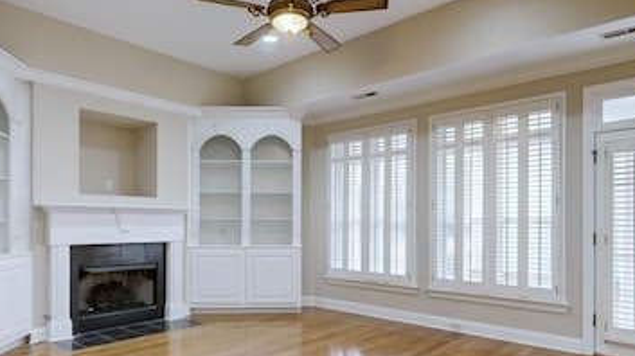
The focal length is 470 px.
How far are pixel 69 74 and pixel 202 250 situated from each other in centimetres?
255

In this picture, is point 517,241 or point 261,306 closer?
point 517,241

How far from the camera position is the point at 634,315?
13.8ft

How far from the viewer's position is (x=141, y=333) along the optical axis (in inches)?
189

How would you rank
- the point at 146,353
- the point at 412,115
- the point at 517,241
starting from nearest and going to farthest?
the point at 146,353 < the point at 517,241 < the point at 412,115

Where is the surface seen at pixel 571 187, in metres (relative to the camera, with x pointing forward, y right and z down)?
(4.64, 2.39, 0.12)

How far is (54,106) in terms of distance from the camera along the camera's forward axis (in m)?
4.72

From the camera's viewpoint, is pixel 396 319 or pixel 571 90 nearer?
pixel 571 90

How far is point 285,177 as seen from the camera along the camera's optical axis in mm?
6665

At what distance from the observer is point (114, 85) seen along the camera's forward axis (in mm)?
5271

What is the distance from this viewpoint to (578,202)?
4.59 metres

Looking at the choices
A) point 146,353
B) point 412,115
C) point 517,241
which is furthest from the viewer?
point 412,115

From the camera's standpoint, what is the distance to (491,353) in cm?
437

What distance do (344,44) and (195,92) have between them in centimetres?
206

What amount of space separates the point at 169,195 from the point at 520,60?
4.09m

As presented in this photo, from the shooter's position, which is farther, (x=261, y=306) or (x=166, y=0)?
(x=261, y=306)

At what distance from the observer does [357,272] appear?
20.3 ft

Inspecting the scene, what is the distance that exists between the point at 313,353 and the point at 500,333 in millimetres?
2054

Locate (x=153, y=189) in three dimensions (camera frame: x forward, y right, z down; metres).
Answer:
(5.65, -2.02, 0.16)

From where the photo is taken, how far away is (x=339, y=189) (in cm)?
652

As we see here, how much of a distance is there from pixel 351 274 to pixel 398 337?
1.42 meters

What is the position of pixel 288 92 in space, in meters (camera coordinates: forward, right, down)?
(6.21, -0.40, -1.08)

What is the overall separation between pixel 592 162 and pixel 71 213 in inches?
202
